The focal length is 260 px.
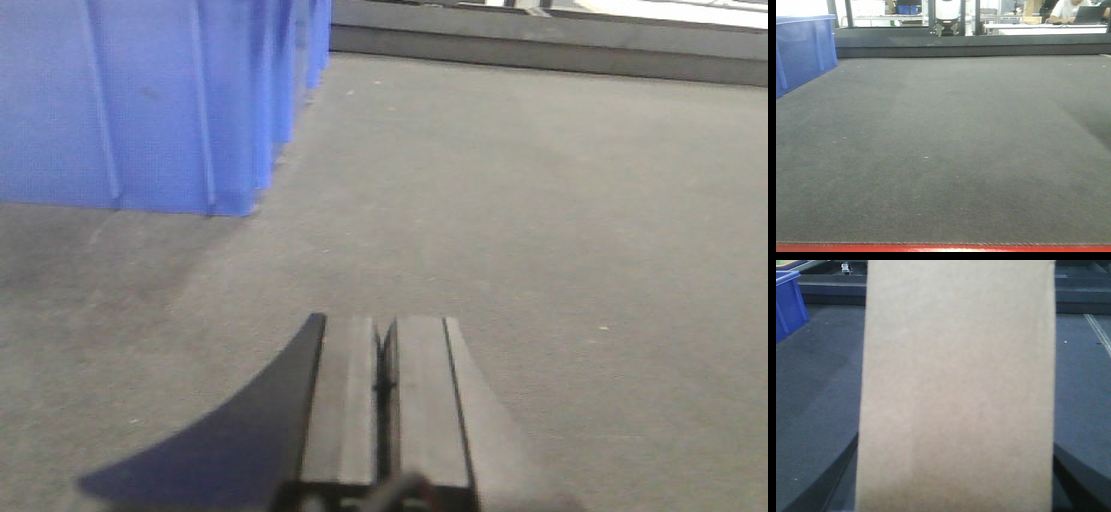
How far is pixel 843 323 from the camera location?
3.072 ft

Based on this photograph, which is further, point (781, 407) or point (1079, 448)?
point (781, 407)

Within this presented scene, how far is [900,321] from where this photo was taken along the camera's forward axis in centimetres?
7.5

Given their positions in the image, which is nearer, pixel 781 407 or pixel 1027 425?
pixel 1027 425

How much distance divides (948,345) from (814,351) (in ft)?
2.647

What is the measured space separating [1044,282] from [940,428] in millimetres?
52

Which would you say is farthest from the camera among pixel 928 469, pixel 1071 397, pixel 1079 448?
pixel 1071 397

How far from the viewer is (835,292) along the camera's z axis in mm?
1055

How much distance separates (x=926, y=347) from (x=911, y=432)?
2.5 cm

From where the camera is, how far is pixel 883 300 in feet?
0.249

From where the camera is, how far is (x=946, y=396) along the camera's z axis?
74mm

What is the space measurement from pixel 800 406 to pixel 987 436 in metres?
0.606

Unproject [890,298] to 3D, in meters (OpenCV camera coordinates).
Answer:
(-0.016, -0.023, 0.076)

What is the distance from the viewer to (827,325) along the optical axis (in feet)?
3.042

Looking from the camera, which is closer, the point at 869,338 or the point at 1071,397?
the point at 869,338

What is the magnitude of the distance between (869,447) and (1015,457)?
42mm

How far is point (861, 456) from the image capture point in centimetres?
7.6

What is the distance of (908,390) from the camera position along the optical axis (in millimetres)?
75

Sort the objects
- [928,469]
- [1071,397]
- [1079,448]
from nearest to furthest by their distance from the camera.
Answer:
[928,469]
[1079,448]
[1071,397]

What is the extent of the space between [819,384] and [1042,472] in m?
0.667

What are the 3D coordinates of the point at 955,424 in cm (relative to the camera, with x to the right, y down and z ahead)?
(0.3, 1.3, 7.4)

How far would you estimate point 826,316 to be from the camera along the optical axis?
991 millimetres

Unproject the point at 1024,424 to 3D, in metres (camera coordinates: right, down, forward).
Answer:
(0.023, 0.013, 0.074)
